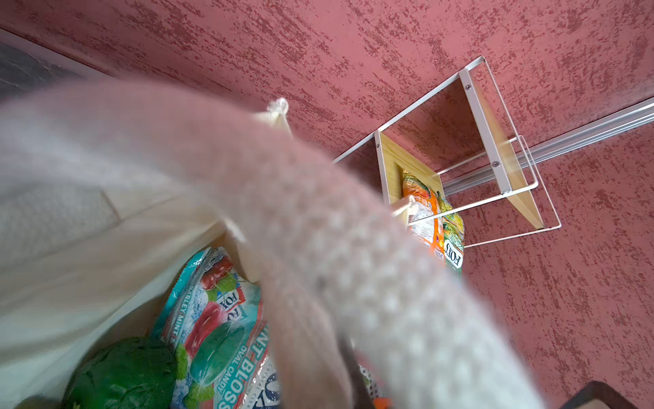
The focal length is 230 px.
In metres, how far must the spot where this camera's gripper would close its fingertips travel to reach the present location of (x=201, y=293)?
0.157

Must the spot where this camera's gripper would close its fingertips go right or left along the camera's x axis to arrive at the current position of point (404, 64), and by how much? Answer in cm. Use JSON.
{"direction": "right", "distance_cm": 12.5}

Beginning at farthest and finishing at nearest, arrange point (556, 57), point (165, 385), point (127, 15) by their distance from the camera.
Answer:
point (556, 57) → point (127, 15) → point (165, 385)

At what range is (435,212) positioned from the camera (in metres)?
0.447

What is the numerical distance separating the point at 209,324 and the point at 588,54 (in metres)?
0.625

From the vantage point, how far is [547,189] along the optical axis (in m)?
0.585

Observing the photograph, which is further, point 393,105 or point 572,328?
point 572,328

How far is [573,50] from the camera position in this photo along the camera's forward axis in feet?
1.159

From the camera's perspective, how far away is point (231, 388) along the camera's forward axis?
18.3cm

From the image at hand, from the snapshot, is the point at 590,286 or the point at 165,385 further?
the point at 590,286

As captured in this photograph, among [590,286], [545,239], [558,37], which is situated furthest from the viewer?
[545,239]

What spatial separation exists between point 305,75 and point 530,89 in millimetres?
412

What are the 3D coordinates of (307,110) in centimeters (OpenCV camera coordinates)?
(-3.1, -16.1, 42.8)

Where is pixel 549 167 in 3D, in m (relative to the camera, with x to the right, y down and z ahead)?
(0.581, -0.087, 0.591)

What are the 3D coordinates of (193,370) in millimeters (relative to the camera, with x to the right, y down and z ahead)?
(-105, 126, 185)

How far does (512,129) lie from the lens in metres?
0.521

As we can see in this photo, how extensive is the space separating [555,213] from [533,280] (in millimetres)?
163

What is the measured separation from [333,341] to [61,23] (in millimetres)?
454

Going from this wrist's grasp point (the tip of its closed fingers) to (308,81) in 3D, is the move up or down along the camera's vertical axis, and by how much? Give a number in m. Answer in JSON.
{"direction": "up", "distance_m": 0.235}

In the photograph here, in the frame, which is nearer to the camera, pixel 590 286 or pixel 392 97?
pixel 392 97

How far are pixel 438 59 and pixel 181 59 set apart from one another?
1.244 ft

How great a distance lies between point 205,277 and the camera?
0.210 m

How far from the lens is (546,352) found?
0.530 m

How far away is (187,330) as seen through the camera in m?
0.197

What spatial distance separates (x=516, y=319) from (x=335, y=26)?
0.732m

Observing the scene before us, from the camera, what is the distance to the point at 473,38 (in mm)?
324

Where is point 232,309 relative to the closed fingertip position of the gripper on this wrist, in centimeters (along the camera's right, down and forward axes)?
(-8.0, 3.7, 10.9)
